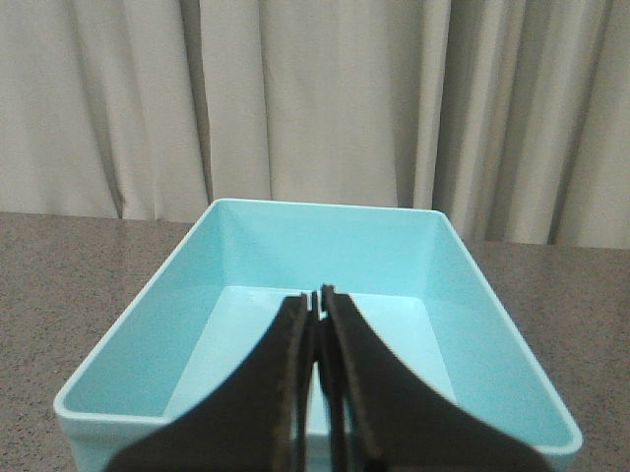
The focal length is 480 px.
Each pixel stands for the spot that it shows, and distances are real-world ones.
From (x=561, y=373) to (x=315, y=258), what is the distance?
0.25 m

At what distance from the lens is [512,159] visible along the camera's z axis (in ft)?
2.31

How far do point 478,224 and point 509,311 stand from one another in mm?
236

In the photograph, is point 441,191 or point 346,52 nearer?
point 346,52

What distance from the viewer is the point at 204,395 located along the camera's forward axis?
371mm

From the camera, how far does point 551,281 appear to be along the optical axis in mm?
597

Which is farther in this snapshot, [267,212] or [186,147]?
[186,147]

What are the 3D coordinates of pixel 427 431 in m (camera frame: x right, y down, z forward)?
(0.015, 0.028, 0.063)

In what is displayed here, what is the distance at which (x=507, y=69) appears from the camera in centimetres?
64.7

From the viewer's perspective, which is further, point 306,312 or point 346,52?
point 346,52

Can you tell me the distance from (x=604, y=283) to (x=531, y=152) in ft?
0.65

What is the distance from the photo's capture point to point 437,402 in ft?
0.23

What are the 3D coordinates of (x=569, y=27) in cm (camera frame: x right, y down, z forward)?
(31.6, -23.4, 60.7)

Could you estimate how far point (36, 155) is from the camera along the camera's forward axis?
2.293 ft

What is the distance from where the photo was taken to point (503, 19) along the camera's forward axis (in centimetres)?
60.8

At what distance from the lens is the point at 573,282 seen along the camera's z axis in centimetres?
60.0

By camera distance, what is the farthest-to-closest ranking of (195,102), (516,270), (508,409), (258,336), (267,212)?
(195,102)
(516,270)
(267,212)
(258,336)
(508,409)

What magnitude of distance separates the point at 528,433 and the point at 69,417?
0.23 m

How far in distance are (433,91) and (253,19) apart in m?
0.25

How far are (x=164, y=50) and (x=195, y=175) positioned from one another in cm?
17.0

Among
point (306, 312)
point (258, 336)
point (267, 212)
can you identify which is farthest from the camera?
point (267, 212)

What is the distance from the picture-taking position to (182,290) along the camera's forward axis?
39.1 cm

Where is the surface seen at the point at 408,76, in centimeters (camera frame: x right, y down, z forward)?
(12.5, -18.7, 65.7)
